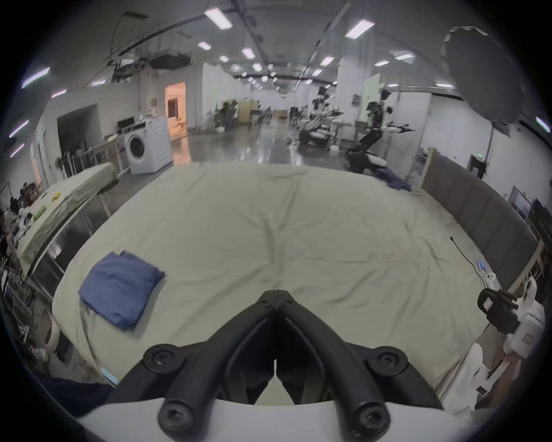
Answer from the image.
Question: How far into the scene is the point at column 233, row 297, counting from the camera?
A) 7 inches B) 12 inches C) 4 inches
Answer: B

Question: How far is the point at column 174, row 344 away from the point at column 233, row 297?
A) 10 inches B) 6 inches
Answer: B

Question: Depth reading at the point at column 143, row 232?
A) 34 inches B) 17 inches C) 8 inches
Answer: B

Question: Please tell me the depth of the point at column 231, row 306 as seen from the camera.
A) 5 inches B) 53 inches C) 25 inches D) 11 inches
Answer: D

Question: Not the pixel distance, the real one: how far is the point at column 143, row 232 from the point at column 243, row 116?
A) 444 inches B) 276 inches C) 713 inches D) 1145 inches
Answer: B

Question: Depth of the point at column 243, row 116 from the viewer?
A) 126 inches B) 415 inches C) 229 inches
Answer: C

